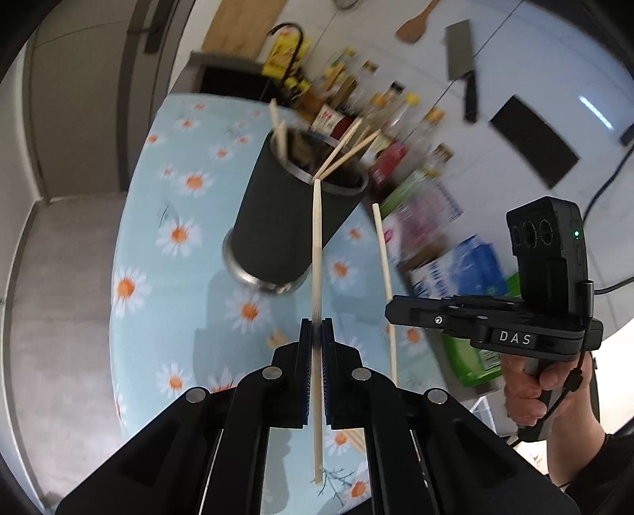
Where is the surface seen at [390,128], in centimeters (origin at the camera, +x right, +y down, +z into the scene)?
(15.9, -29.9, 46.1)

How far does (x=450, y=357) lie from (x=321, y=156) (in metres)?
0.386

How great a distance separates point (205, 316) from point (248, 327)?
0.048 metres

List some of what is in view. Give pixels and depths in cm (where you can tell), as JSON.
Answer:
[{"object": "pale wooden chopstick", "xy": [317, 246], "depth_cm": 13.2}, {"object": "black cylindrical holder", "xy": [293, 214], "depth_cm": 19.9}, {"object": "wooden spatula", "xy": [414, 26]}, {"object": "cleaver", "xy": [461, 59]}]

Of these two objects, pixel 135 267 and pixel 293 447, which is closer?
pixel 293 447

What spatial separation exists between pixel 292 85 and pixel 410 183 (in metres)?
0.694

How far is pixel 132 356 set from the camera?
17.7cm

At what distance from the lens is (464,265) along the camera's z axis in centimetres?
35.4

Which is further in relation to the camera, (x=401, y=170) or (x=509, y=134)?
(x=401, y=170)

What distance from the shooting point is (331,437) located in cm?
22.2

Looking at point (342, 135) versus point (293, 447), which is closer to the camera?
point (293, 447)

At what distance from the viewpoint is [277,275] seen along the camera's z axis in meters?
0.275

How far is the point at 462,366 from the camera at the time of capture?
0.349 metres

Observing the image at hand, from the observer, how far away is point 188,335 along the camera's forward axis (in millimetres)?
219

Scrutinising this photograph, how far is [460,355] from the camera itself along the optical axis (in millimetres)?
356

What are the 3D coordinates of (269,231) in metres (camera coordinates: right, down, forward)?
(-0.045, -0.031, 0.222)

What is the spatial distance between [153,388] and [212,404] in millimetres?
177

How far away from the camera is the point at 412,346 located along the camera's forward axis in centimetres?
34.7
